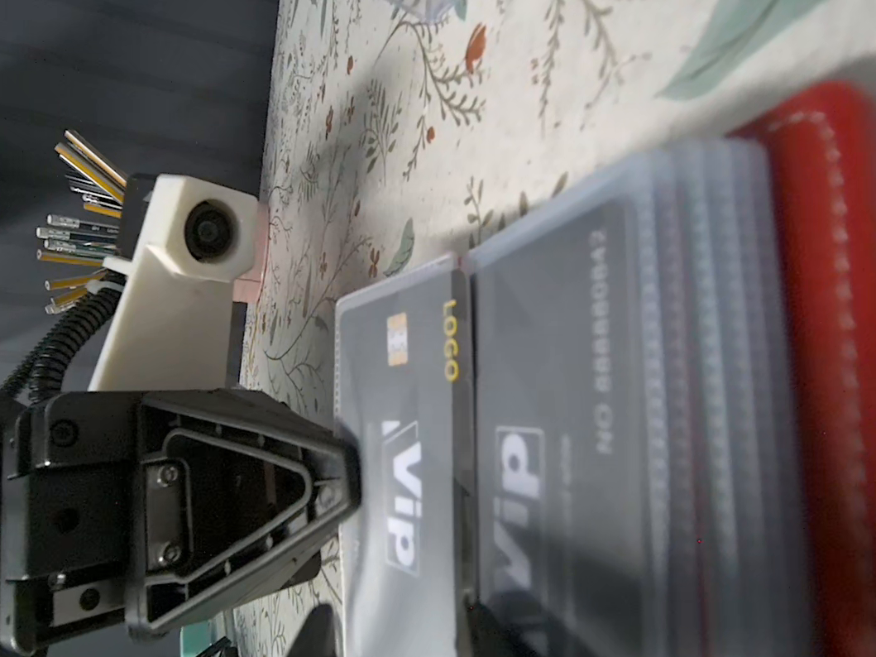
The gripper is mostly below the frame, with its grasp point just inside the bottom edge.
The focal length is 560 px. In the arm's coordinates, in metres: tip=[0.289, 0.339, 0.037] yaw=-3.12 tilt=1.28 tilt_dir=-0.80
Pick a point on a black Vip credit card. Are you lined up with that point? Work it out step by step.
Black Vip credit card: pixel (400, 488)
Where the gripper would land if it went straight down: (453, 637)
Offset right in the image: about -0.016 m
Offset up in the image: about 0.024 m
Image right, in the arm's axes = (cos(yaw), sin(yaw)) = (cos(-3.12), sin(-3.12)) = (-1.000, -0.022)
Image up, in the arm's axes = (-sin(yaw), cos(yaw)) = (0.022, -1.000)
Move = offset right * image right + offset up * image up = -0.016 * (-1.000, -0.022) + 0.024 * (0.022, -1.000) = (0.017, -0.024) m
Target = tip + move = (0.289, 0.339) + (0.017, -0.024) = (0.306, 0.315) m
Length of the move = sqrt(0.017^2 + (-0.024)^2) = 0.029 m
Lined up (within 0.02 m)? 0.029 >= 0.02, so no
